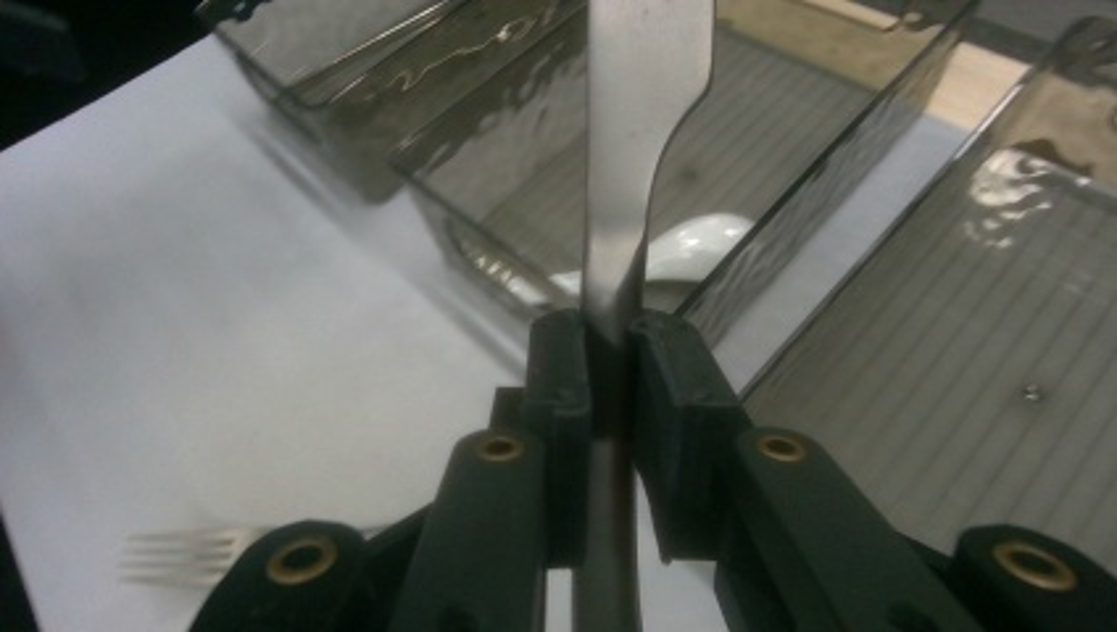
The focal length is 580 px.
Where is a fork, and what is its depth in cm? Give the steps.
Position in the image: (169, 559)
Endpoints: (196, 530), (196, 585)
Span in pixels = 585 - 530 = 55 px
Physical span ≈ 2.4 cm
Depth = focal length * physical span / span in pixels = 580 * 2.4 / 55 = 25.3 cm
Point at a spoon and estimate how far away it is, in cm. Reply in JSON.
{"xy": [696, 243], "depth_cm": 27.9}
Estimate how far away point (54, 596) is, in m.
0.26
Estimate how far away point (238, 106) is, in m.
0.42
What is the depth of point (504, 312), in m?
0.30
